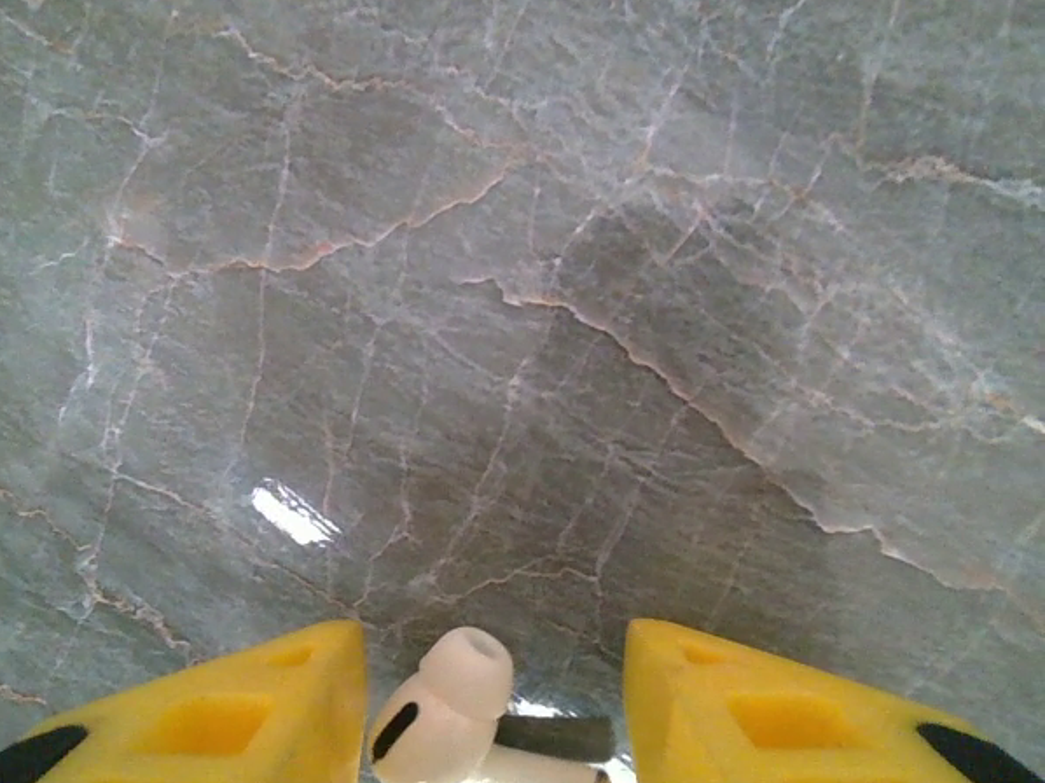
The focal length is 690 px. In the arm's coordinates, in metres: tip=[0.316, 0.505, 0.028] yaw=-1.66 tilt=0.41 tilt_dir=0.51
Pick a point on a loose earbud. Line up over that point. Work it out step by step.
Loose earbud: at (442, 713)
Spot straight below the gripper: (495, 651)
Offset right in the image ≈ -0.006 m
Offset up in the image ≈ -0.006 m
Image right, in the arm's axes = (cos(yaw), sin(yaw)) = (cos(-1.66), sin(-1.66)) = (-0.089, -0.996)
Image up, in the arm's axes = (-sin(yaw), cos(yaw)) = (0.996, -0.089)
Move = offset right · image right + offset up · image up = -0.006 · (-0.089, -0.996) + (-0.006) · (0.996, -0.089) = (-0.005, 0.007) m
New position = tip + move = (0.316, 0.505) + (-0.005, 0.007) = (0.311, 0.512) m
Length of the move = √((-0.005)² + 0.007²) = 0.009 m
Lined up before the move (within 0.02 m)? 0.009 < 0.02, so yes
